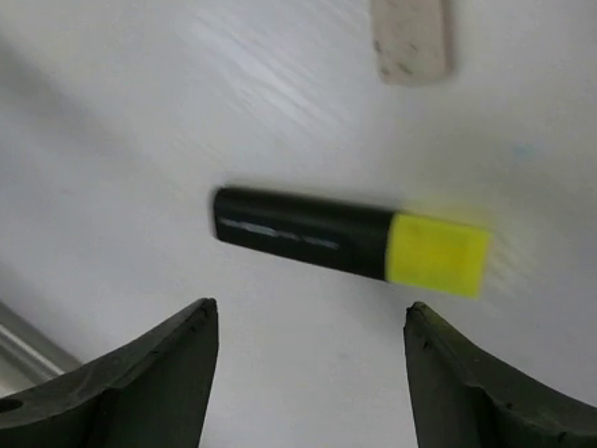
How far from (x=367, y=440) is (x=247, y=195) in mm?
140

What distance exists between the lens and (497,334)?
0.20m

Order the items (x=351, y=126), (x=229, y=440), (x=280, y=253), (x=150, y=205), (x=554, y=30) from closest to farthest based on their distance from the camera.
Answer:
(x=554, y=30) → (x=351, y=126) → (x=280, y=253) → (x=150, y=205) → (x=229, y=440)

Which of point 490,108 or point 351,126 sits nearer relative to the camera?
point 490,108

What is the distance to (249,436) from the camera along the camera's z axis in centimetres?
29.1

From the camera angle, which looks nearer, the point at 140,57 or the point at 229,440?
the point at 140,57

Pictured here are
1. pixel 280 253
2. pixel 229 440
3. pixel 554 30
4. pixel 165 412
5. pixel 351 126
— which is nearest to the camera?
pixel 165 412

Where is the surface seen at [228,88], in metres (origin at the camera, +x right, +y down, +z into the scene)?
(-0.025, -0.048, 0.193)

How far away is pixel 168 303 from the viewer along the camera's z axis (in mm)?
261

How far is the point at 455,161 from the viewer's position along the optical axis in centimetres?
17.5

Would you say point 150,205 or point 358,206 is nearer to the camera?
point 358,206

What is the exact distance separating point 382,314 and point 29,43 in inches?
6.96

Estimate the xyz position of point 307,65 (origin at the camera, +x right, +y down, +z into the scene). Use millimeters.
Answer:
(3, -52, 178)

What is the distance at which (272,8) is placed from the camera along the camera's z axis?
17.4cm

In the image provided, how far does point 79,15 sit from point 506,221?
0.560 ft

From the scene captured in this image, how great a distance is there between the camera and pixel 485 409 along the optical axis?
0.240 ft

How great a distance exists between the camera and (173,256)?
0.24 m

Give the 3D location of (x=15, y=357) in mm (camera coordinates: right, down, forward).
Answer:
(-178, 85, 340)

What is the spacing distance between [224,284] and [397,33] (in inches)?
5.33

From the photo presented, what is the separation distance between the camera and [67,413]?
0.07 meters

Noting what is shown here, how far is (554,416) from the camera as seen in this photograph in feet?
0.22

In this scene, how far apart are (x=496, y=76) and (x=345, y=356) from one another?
0.14 metres

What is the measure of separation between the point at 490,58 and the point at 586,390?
5.24 inches
